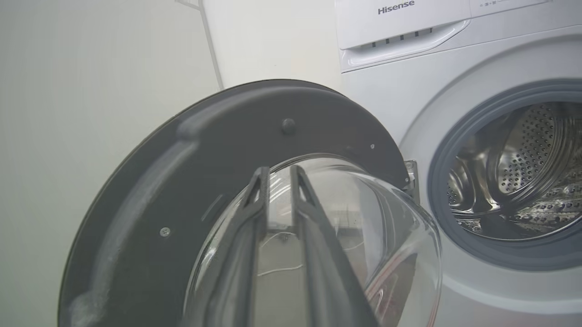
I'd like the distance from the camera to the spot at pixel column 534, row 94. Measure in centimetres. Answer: 33.0 centimetres.
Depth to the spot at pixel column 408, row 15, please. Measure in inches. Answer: 14.3 inches.
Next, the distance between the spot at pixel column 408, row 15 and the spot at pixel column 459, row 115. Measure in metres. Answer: 0.192 metres.
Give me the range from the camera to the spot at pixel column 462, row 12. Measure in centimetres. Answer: 33.3 centimetres.
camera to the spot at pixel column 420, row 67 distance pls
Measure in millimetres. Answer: 366 millimetres.
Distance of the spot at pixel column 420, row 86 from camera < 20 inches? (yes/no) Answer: Yes.
